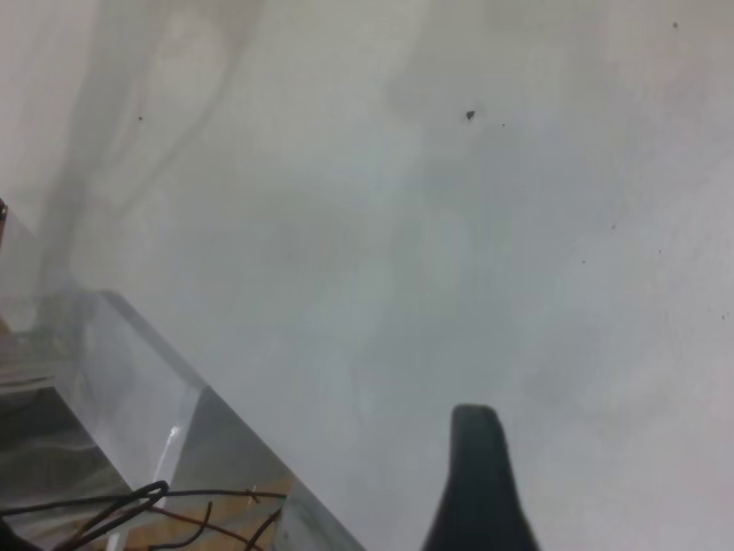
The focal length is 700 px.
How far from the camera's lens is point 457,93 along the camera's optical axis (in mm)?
340

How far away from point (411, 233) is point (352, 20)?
122 millimetres

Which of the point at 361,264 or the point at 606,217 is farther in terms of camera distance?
the point at 361,264

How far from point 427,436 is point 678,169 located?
0.574ft

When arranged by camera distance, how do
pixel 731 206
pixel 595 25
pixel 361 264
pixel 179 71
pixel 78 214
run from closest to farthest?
1. pixel 731 206
2. pixel 595 25
3. pixel 361 264
4. pixel 179 71
5. pixel 78 214

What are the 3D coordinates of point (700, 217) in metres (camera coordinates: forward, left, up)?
(0.271, -0.130, 0.025)

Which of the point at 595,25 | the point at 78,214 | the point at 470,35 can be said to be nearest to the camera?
the point at 595,25

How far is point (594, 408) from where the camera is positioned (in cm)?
30.1

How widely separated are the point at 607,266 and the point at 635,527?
0.109 meters

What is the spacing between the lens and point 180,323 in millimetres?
499

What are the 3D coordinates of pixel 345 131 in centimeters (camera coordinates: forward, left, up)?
(38.8, 0.8, 8.3)

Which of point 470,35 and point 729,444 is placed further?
point 470,35

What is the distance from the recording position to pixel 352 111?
1.259 feet

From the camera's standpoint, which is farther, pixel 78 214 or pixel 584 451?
pixel 78 214

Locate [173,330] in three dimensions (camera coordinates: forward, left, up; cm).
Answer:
(50.5, 13.5, -3.5)

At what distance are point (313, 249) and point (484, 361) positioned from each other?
0.127 metres

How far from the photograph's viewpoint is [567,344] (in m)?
0.309

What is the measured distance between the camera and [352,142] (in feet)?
1.263

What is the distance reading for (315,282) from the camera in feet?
1.341

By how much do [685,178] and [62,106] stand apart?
50.7 cm

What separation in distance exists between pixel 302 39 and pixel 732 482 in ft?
1.021

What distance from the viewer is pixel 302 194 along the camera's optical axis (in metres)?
0.412

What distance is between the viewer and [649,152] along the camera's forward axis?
0.926ft
